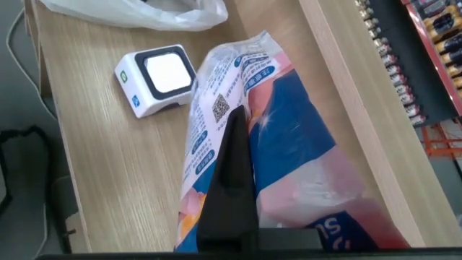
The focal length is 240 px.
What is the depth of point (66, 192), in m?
0.819
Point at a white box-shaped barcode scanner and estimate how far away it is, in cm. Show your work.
Position in the image: (154, 71)
Opposite edges: (122, 89), (192, 67)
Size in pixels = √((192 - 122)² + (89 - 67)²) = 73 px
Real size ≈ 11.7 cm
Distance from the camera = focal length · real size / size in pixels = 240 · 11.7 / 73 = 38.5 cm
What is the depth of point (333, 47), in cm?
32.0
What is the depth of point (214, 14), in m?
0.490
